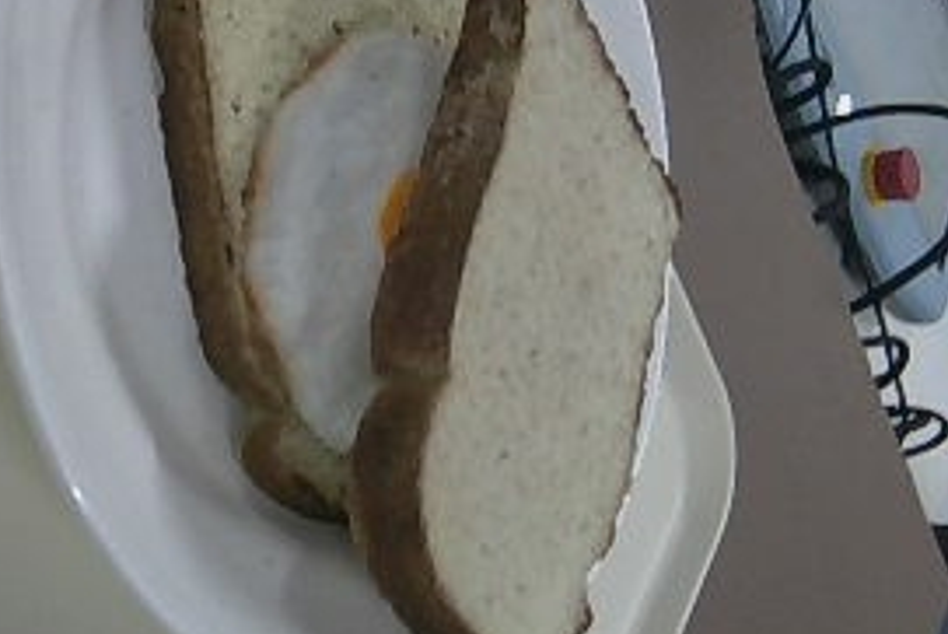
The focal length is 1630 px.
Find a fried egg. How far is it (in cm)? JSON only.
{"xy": [341, 148], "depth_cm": 28.0}
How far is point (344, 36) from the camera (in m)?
0.28
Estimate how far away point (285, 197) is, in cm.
27.3
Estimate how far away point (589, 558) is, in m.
0.29
